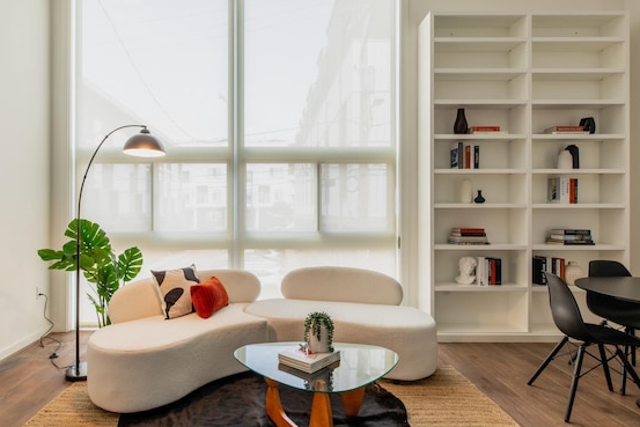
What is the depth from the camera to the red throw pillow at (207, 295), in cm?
276.8
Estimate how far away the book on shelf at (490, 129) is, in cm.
361.1
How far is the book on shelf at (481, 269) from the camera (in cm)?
360.5
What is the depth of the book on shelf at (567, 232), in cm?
359.0
